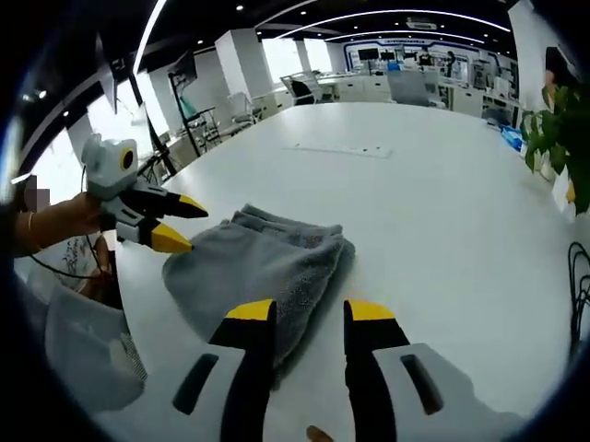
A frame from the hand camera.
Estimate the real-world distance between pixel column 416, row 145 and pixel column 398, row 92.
Somewhere around 193.2 cm.
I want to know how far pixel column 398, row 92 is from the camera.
Roughly 168.2 cm.
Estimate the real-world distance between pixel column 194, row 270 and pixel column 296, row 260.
Roughly 12.6 cm.
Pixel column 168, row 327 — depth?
The depth is 18.7 cm.
